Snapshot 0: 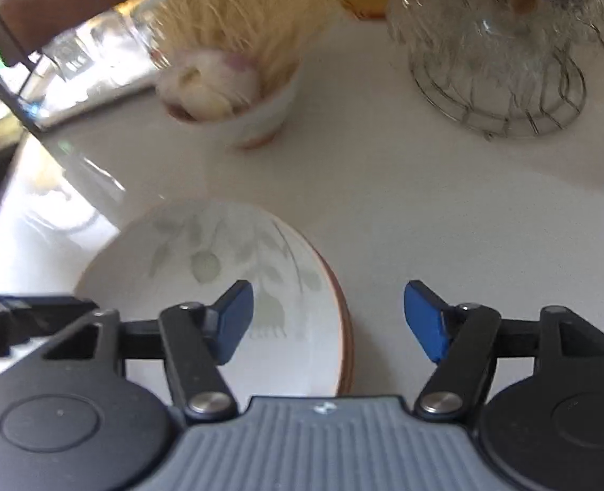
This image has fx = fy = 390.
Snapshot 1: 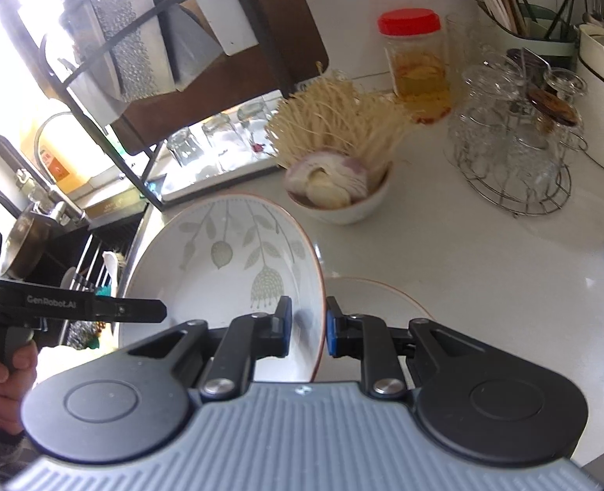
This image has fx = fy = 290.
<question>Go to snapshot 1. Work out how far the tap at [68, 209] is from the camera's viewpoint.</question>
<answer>56.7 centimetres</answer>
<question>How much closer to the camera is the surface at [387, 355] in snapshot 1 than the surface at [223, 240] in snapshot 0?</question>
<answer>18.1 centimetres</answer>
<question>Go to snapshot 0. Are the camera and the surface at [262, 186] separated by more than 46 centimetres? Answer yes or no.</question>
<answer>no</answer>
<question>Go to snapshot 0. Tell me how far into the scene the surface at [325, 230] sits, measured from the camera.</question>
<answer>27.6 centimetres</answer>
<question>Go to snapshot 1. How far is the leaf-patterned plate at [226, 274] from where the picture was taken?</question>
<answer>19.5 centimetres</answer>
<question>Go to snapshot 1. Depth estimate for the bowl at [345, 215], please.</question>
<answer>28.1 centimetres</answer>
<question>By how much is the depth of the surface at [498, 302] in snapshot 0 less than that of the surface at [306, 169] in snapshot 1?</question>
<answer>4.2 centimetres</answer>
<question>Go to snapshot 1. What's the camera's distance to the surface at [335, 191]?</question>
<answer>25.9 centimetres</answer>
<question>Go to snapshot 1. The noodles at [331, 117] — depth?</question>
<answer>28.5 centimetres</answer>
